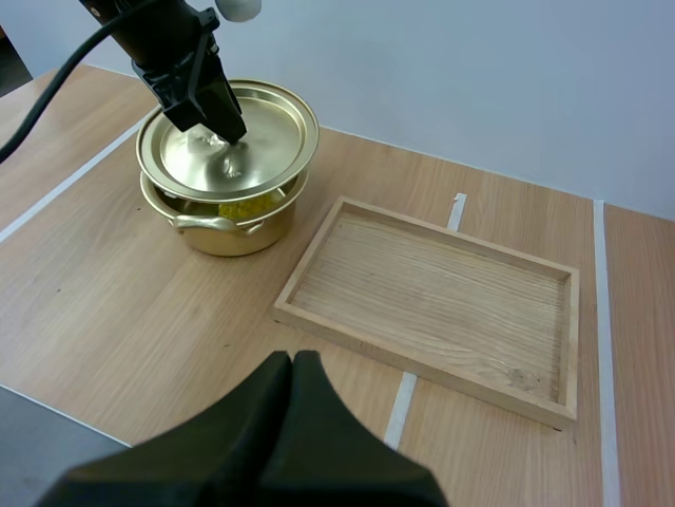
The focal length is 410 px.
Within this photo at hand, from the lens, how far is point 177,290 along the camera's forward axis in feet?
1.305

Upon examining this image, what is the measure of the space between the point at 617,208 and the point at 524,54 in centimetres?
23.0

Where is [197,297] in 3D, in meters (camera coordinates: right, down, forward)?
(-0.138, 0.038, 0.394)

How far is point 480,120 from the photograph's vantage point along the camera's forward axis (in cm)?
49.2

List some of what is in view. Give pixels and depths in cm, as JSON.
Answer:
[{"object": "yellow pineapple", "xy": [245, 207], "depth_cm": 37.1}, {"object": "pot", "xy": [227, 231], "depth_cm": 37.3}, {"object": "lid", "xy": [269, 127], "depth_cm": 40.3}]

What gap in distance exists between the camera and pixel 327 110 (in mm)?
560

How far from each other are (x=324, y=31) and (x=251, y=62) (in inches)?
4.78

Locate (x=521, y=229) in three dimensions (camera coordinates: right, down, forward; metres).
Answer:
(0.210, -0.032, 0.472)

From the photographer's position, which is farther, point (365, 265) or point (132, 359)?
point (365, 265)

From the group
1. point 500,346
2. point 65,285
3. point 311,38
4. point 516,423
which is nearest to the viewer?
point 516,423

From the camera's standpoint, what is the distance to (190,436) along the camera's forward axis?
6.5 cm

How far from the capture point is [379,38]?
463 millimetres

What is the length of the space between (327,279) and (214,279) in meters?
0.113

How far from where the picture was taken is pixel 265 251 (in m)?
0.434

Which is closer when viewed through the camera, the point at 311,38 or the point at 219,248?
the point at 219,248

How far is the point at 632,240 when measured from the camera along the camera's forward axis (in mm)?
470

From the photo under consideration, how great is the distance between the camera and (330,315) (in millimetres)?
379

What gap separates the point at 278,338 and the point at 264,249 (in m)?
0.107
